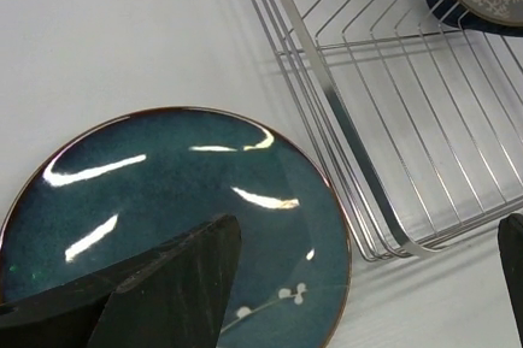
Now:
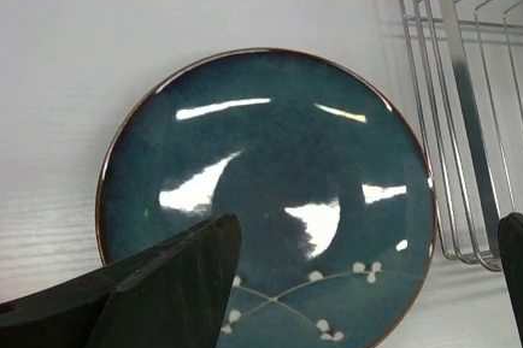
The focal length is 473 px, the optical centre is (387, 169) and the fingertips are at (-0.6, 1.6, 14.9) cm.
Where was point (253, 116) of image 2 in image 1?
[147, 176]
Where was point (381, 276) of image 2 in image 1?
[307, 295]
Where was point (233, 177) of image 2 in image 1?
[138, 239]
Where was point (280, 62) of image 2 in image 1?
[162, 120]
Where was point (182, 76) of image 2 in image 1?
[64, 154]
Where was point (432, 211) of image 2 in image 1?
[341, 222]
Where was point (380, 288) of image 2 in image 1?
[308, 306]
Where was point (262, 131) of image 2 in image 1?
[159, 189]
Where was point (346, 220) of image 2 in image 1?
[262, 252]
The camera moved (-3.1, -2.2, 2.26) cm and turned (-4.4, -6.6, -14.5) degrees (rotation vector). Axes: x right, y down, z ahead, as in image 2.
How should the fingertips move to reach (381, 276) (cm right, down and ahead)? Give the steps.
In image 1: (307, 295)
Lens distortion: small
With the camera's turn undone = (307, 295) rotated by (4.4, 6.6, 14.5) degrees = (339, 239)
Disparity in x = 339 − 381 = -42 px
Pixels from centre = 339 − 387 = -48 px
Depth = (focal length × move right − pixels from centre × move ahead) / disparity = (473 × (-3.1) − (-48) × 2.26) / (-42) = (-1466.3 − (-108.48)) / (-42) = -1357.82 / (-42) = 32.3 cm
Right of the camera = (x − centre x) × depth / focal length = (381 − 387) × 32.3 / 473 = -0.4 cm
Down from the camera = (y − centre y) × depth / focal length = (276 − 169) × 32.3 / 473 = 7.3 cm
From the fingertips = (right, down, depth) − fingertips = (-0.4, 7.3, 32.3) − (-0.6, 1.6, 14.9) = (0.2, 5.7, 17.4) cm
Between the fingers? no
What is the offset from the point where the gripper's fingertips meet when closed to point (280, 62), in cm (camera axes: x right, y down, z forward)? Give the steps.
In image 1: (162, 120)
Lens distortion: small
With the camera's turn undone = (162, 120) rotated by (4.4, 6.6, 14.5) degrees = (245, 40)
Disparity in x = 245 − 280 = -35 px
Pixels from centre = 245 − 387 = -142 px
Depth = (focal length × move right − pixels from centre × move ahead) / disparity = (473 × (-3.1) − (-142) × 2.26) / (-35) = (-1466.3 − (-320.92)) / (-35) = -1145.38 / (-35) = 32.7 cm
Right of the camera = (x − centre x) × depth / focal length = (280 − 387) × 32.7 / 473 = -7.4 cm
Down from the camera = (y − centre y) × depth / focal length = (62 − 169) × 32.7 / 473 = -7.4 cm
From the fingertips = (right, down, depth) − fingertips = (-7.4, -7.4, 32.7) − (-0.6, 1.6, 14.9) = (-6.8, -9.0, 17.8) cm
Between the fingers? no
